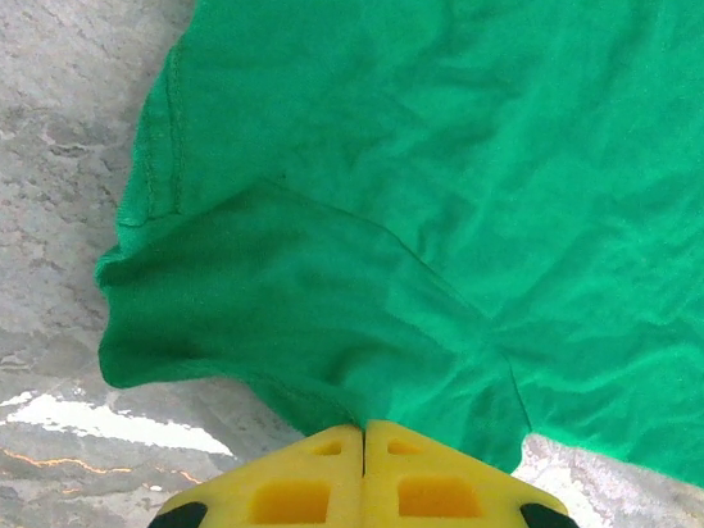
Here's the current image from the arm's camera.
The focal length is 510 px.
Please compute the straight-line distance between the surface at (569, 359) and the surface at (276, 295). Give it in mm. Use a full sentence.
The surface at (569, 359) and the surface at (276, 295) sit about 150 millimetres from each other.
Which would the camera see as farther away: the surface at (569, 359) or the surface at (476, 256)? Use a full sentence.
Of the surface at (569, 359) and the surface at (476, 256), the more remote from the camera is the surface at (569, 359).
Which of the two, the surface at (381, 513) or the surface at (175, 190), is further from the camera? Use a full sentence.
Seen from the camera, of the surface at (381, 513) and the surface at (175, 190) the further one is the surface at (175, 190).
Which one is less deep in the scene, the surface at (232, 481) or the surface at (276, 295)? Use a full sentence.
Checking the surface at (232, 481) against the surface at (276, 295), the one with less depth is the surface at (232, 481).
Estimate the real-world distance between the surface at (232, 481) and the surface at (381, 513). Give it in mm. Use a full sentence.
The surface at (232, 481) and the surface at (381, 513) sit about 22 millimetres from each other.
